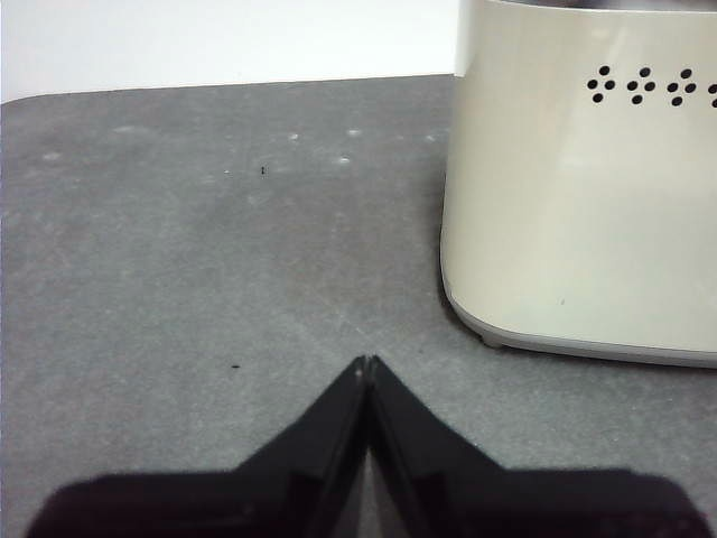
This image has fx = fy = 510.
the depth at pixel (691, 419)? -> approx. 23.7 centimeters
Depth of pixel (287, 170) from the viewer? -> approx. 46.3 centimeters
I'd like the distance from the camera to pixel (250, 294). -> approx. 32.1 centimeters
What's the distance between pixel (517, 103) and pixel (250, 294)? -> approx. 19.8 centimeters
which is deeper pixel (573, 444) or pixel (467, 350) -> pixel (467, 350)
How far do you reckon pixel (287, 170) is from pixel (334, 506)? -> approx. 40.7 centimeters
